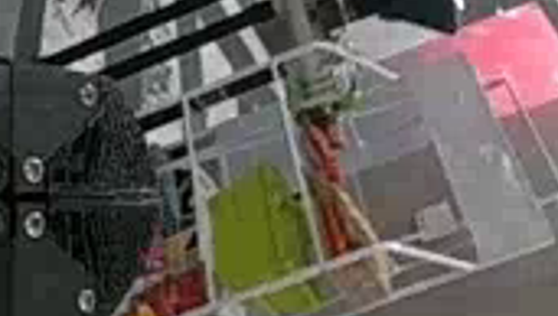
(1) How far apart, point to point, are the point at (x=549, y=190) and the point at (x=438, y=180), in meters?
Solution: 0.46 m
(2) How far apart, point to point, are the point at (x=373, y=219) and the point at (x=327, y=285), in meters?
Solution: 0.78 m
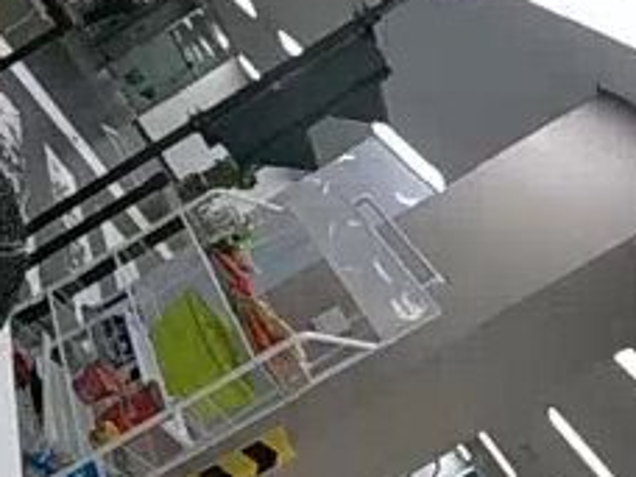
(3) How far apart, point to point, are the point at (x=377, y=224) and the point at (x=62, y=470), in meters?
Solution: 1.54 m
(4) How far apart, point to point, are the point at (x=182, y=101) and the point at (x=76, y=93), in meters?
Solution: 4.58 m
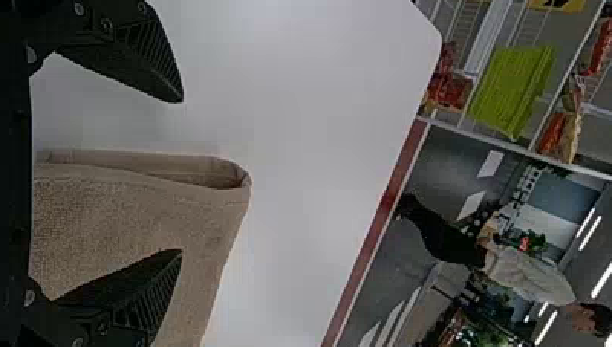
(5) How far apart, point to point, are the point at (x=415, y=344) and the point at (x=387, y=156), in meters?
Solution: 9.86 m
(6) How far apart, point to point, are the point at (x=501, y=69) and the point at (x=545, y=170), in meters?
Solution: 9.89 m
